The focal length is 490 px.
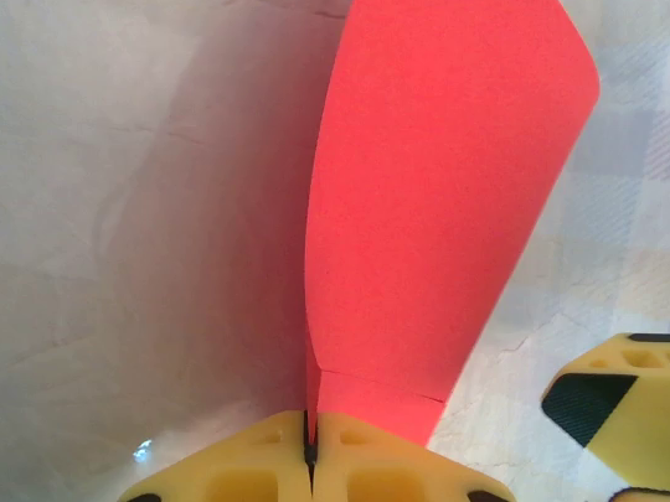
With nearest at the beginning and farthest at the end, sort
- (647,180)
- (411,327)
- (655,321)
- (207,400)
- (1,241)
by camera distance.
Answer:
1. (1,241)
2. (207,400)
3. (411,327)
4. (647,180)
5. (655,321)

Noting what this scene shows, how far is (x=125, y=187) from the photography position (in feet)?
0.254

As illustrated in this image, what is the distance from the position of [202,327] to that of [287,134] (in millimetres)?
43

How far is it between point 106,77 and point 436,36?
6.8cm

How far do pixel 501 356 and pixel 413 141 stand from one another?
133 millimetres

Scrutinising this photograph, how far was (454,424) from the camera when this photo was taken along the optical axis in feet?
0.622

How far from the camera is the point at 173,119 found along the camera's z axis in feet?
0.268

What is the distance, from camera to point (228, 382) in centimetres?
10.1

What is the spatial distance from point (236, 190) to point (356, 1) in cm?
4.6

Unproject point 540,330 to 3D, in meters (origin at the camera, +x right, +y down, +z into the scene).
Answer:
(0.100, 0.039, 0.242)

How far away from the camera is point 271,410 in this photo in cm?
11.2

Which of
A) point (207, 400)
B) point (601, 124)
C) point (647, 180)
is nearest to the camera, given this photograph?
point (207, 400)

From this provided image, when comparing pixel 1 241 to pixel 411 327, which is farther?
pixel 411 327

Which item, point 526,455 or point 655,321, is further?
point 655,321

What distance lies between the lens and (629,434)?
15.5 cm

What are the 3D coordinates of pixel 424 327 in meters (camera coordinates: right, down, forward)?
(0.023, 0.020, 0.128)

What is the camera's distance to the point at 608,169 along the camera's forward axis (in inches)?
10.84

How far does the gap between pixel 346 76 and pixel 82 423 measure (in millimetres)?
81

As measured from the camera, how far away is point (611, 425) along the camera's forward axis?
155 millimetres

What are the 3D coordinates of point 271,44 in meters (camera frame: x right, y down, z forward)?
(-0.012, -0.040, 0.094)

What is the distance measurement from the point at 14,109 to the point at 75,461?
0.188ft

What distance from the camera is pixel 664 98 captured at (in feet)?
1.117

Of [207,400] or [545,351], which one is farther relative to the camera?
[545,351]
